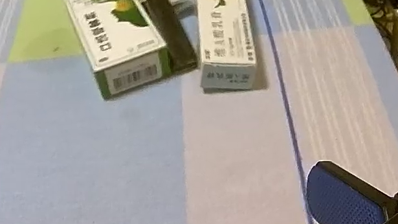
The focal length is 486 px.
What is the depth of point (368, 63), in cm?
35.4
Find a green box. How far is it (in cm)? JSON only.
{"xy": [118, 38], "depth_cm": 36.7}
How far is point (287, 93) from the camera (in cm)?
34.6
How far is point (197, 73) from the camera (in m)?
0.37
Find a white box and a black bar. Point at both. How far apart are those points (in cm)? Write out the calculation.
White box: pixel (227, 25), depth ≈ 36.5 cm
Black bar: pixel (167, 22), depth ≈ 38.5 cm
Offset across the image ≈ 4.5 cm
Depth offset = 38.5 - 36.5 = 2.0 cm
Distance = √(offset across the image² + depth offset²) = √(4.5² + 2.0²) = 4.9 cm
